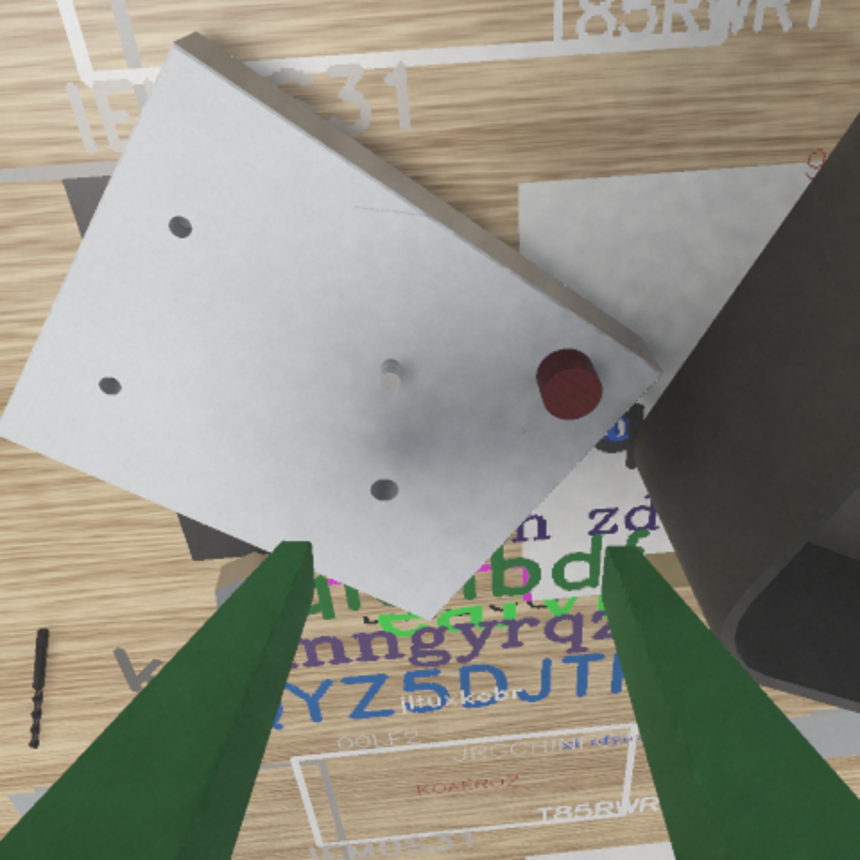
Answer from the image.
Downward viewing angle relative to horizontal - 56 deg
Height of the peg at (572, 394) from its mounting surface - 1 centimeter
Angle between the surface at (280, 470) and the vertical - 90 deg
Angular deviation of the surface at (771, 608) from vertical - 0 deg
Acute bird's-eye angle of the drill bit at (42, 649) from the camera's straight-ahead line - 22 deg
